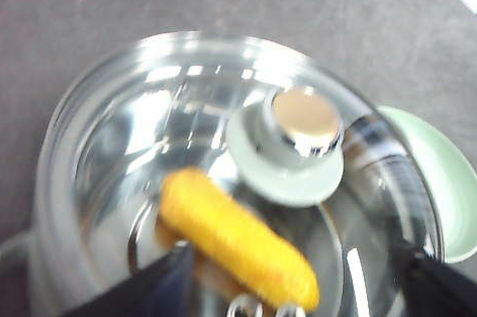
plate pixel - (460,195)
the yellow corn @ (239,239) - width - 39 millimetres.
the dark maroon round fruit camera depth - No dark maroon round fruit in view.
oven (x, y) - No oven visible.
